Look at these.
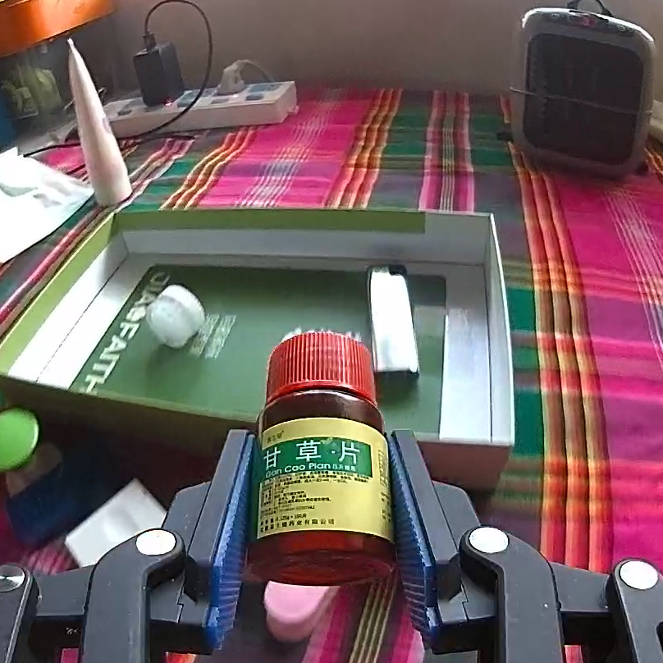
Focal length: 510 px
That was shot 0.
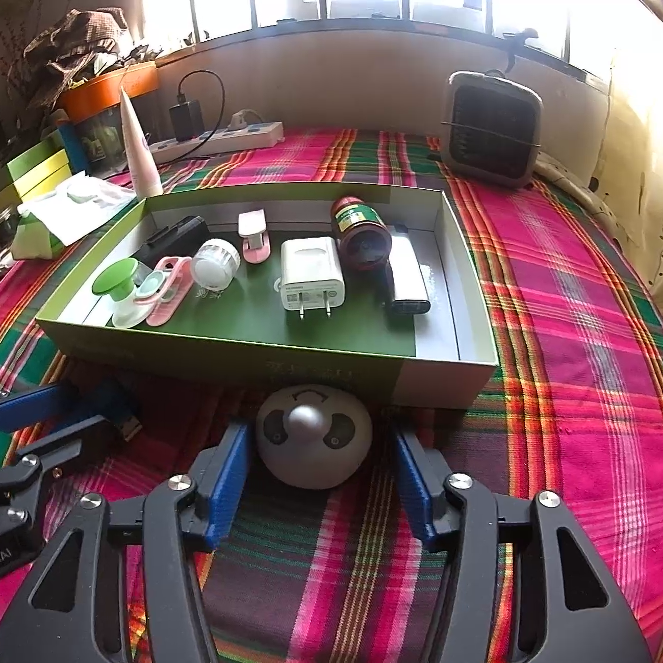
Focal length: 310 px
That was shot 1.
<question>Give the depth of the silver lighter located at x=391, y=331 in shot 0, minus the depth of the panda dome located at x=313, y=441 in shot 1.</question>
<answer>13.3 cm</answer>
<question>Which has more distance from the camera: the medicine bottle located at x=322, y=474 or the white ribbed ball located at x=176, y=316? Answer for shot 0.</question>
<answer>The white ribbed ball</answer>
